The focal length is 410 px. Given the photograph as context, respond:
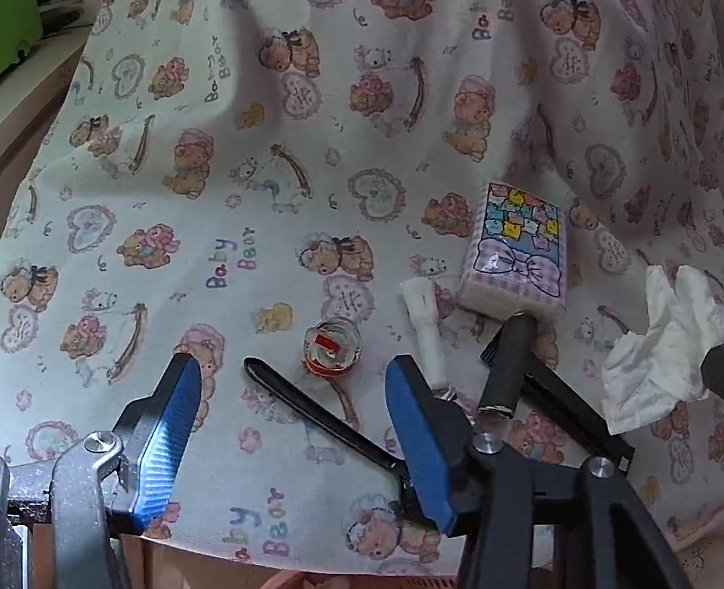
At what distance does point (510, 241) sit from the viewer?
7.45 inches

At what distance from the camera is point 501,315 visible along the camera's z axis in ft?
0.628

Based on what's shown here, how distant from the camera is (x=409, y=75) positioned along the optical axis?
0.649 ft

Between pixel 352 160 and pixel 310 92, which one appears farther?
pixel 352 160

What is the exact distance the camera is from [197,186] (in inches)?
8.63

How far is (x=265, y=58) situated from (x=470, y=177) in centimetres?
13.6

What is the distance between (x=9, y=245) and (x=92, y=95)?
134 mm

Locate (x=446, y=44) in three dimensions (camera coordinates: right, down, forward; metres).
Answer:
(0.050, -0.128, 0.185)

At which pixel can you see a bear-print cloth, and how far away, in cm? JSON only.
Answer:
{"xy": [360, 30], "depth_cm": 18.2}

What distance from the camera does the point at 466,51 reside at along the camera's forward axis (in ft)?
0.607

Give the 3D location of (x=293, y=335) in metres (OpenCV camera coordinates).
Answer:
(-0.030, 0.018, 0.180)

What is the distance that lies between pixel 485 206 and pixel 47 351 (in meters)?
0.229

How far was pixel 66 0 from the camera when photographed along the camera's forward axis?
0.274 metres

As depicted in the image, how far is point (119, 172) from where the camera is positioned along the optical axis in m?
0.204

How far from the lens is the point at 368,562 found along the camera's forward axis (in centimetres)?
13.3

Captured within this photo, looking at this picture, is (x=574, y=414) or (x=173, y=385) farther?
(x=574, y=414)

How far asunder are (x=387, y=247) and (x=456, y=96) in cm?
9.2

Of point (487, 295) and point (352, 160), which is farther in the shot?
point (352, 160)
